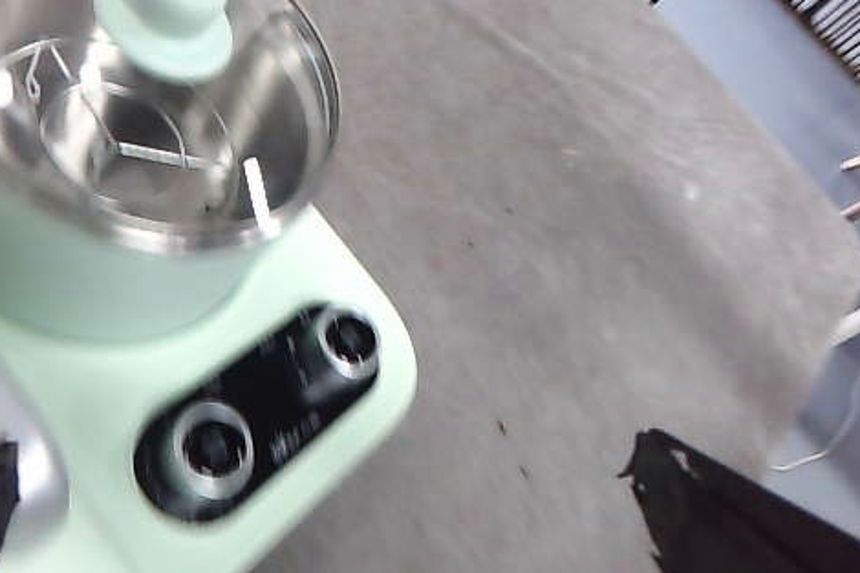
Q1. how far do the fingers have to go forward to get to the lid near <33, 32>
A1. The lid near <33, 32> is 23.2 cm ahead.

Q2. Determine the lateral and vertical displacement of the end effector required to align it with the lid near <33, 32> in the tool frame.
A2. Move the gripper 11.5 cm to the left and 4.1 cm up.

